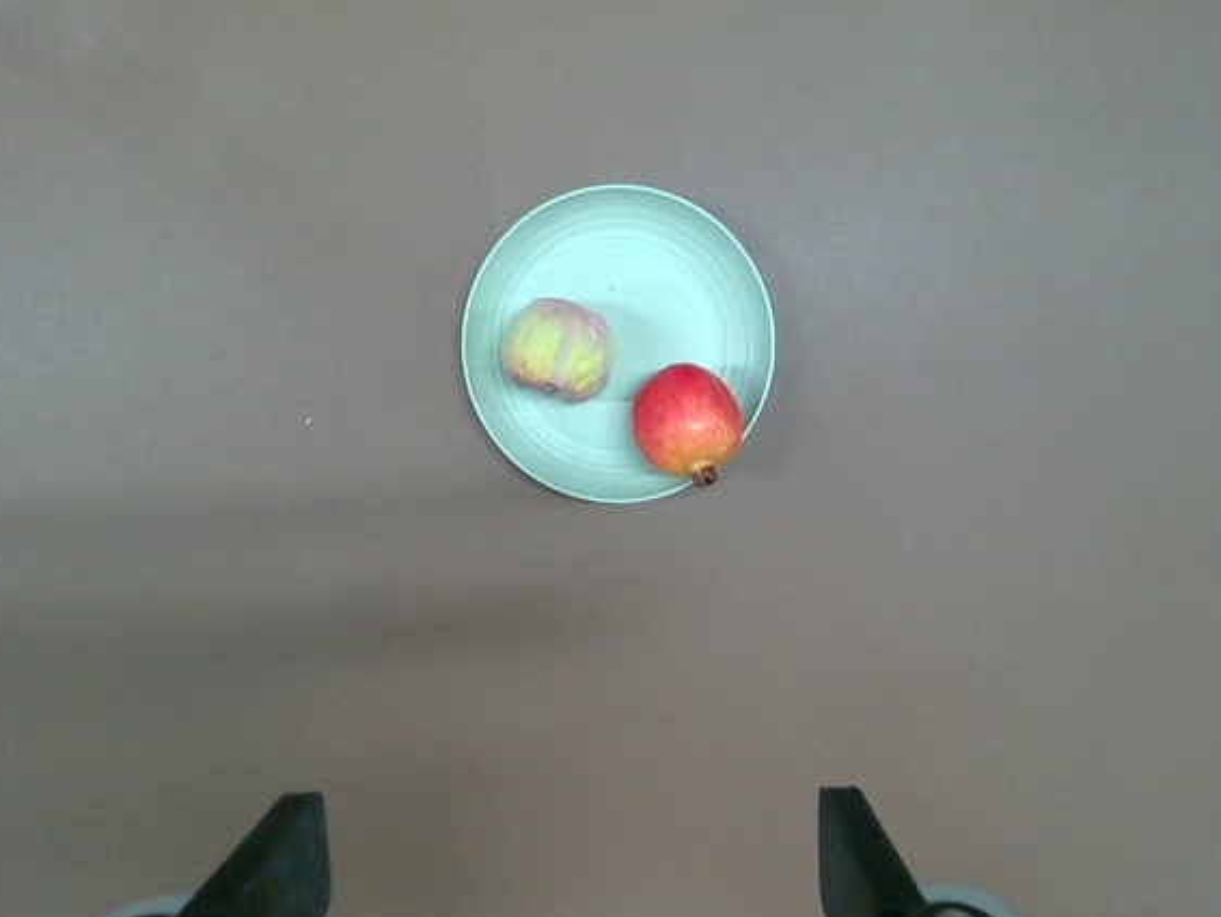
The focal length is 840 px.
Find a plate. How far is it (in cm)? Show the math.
Position in the image: (639, 255)
Edge pixels: (500, 449), (732, 235)
Size in the image = √((732 − 500)² + (449 − 235)²) = 316 px
Real size ≈ 22.8 cm
Depth = focal length × real size / size in the image = 840 × 22.8 / 316 = 60.6 cm
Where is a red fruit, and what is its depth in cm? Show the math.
Position in the image: (689, 417)
Edge pixels: (643, 390), (733, 454)
Size in the image = √((733 − 643)² + (454 − 390)²) = 110 px
Real size ≈ 7.6 cm
Depth = focal length × real size / size in the image = 840 × 7.6 / 110 = 58.0 cm
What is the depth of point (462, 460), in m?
0.642
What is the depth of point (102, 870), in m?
0.707
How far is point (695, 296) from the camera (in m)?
0.616
